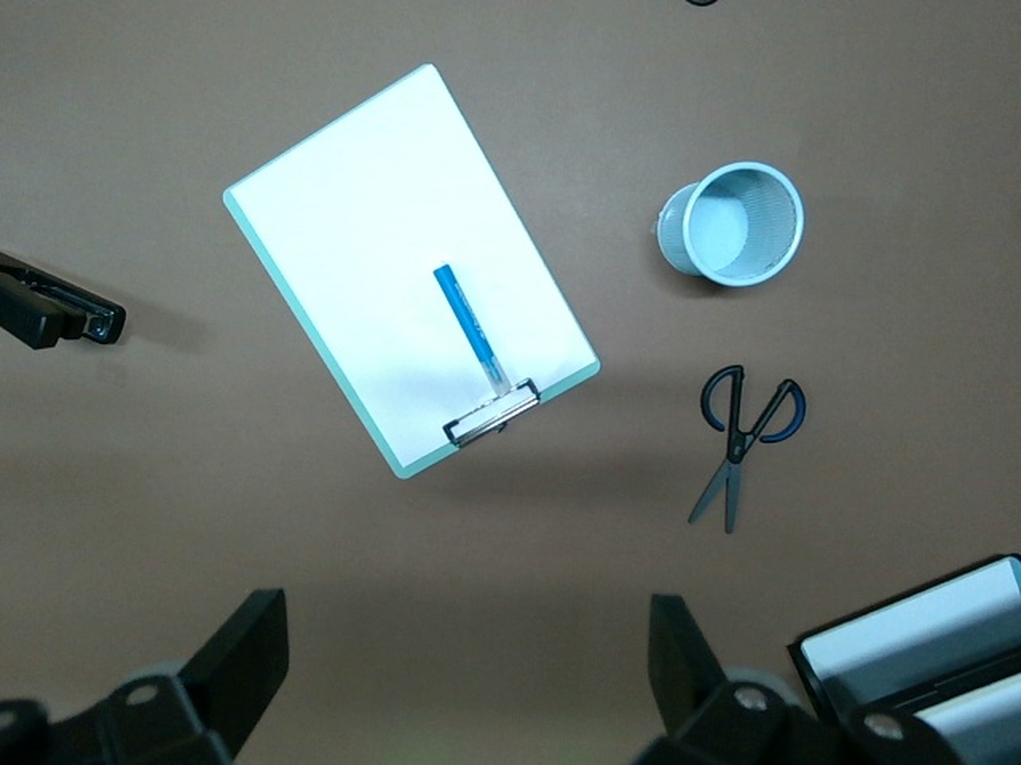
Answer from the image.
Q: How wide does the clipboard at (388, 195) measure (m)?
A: Close to 0.221 m.
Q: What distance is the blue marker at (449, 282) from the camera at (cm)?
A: I'd estimate 54.6 cm.
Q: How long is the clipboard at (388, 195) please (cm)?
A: around 31.1 cm
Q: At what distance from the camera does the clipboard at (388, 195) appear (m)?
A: 0.548 m.
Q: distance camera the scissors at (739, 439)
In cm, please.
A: The camera is 58.1 cm from the scissors at (739, 439).
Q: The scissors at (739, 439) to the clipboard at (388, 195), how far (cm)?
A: roughly 39.3 cm
